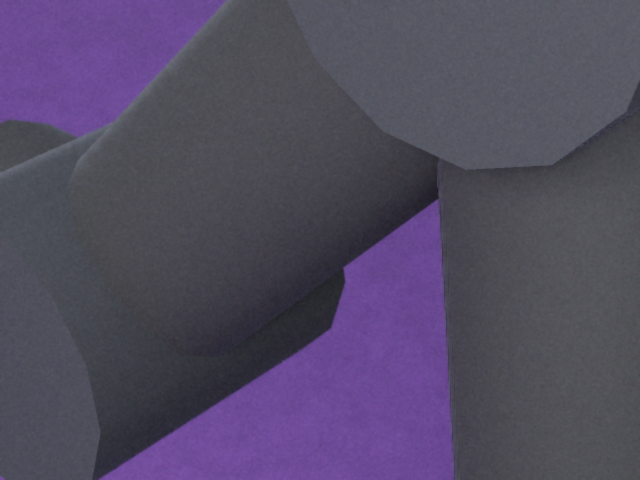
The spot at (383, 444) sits 1.635 meters from the camera.
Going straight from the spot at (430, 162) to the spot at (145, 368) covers 0.139 meters.
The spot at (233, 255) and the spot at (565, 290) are 0.114 meters apart.
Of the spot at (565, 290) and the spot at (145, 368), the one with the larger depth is the spot at (145, 368).
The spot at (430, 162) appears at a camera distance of 0.394 meters.
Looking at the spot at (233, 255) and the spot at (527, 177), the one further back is the spot at (233, 255).
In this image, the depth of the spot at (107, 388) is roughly 0.476 meters.
